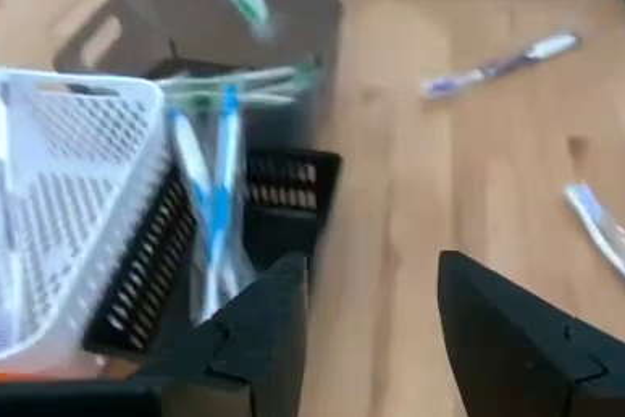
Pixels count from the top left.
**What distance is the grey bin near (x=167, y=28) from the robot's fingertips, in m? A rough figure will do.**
The grey bin near (x=167, y=28) lies roughly 0.43 m from the fingertips.

